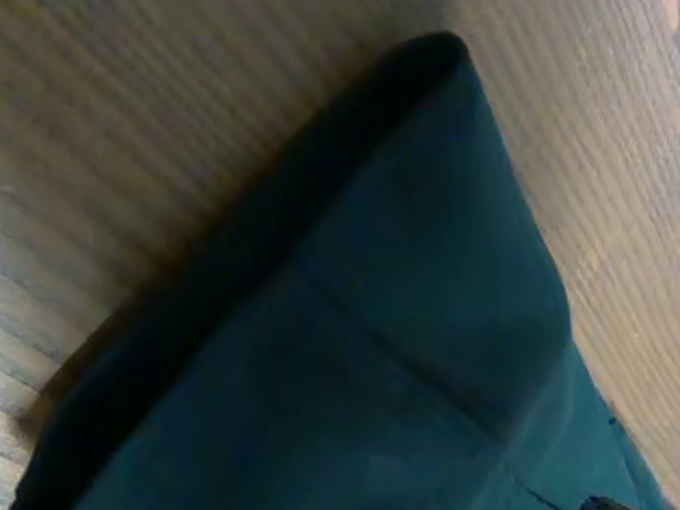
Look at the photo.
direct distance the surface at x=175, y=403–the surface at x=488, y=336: 8.2 cm.
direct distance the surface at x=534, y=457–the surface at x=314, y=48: 13.4 cm.
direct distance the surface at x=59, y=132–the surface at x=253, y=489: 8.2 cm.
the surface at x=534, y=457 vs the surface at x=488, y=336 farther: The surface at x=534, y=457.
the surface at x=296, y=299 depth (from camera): 13.3 cm.
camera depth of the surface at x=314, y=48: 13.4 cm.
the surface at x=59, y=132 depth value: 10.8 cm.
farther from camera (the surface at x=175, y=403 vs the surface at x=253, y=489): The surface at x=253, y=489.
